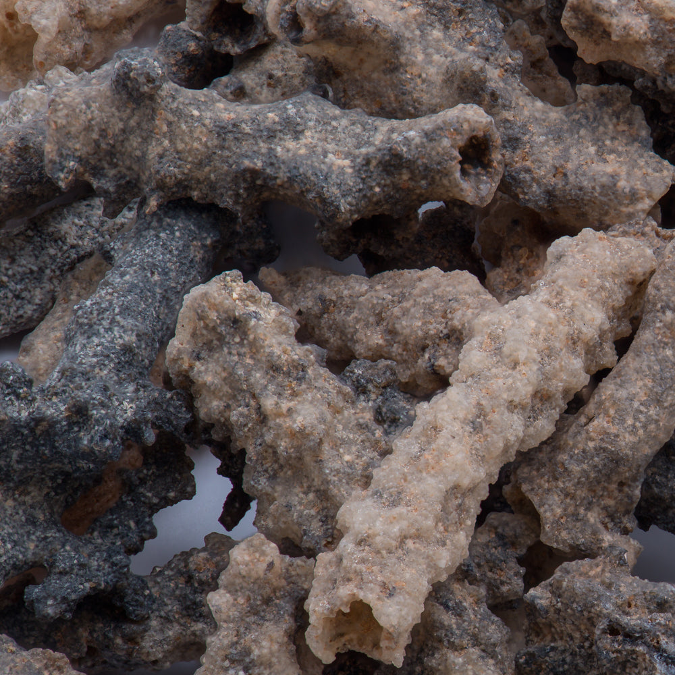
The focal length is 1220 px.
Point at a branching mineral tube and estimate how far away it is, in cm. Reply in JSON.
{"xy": [264, 150], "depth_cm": 10.7}
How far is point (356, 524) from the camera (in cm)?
9.2
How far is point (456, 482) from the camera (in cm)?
9.4
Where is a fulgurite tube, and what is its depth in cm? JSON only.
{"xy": [471, 443], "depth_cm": 9.5}
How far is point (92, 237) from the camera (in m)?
0.12
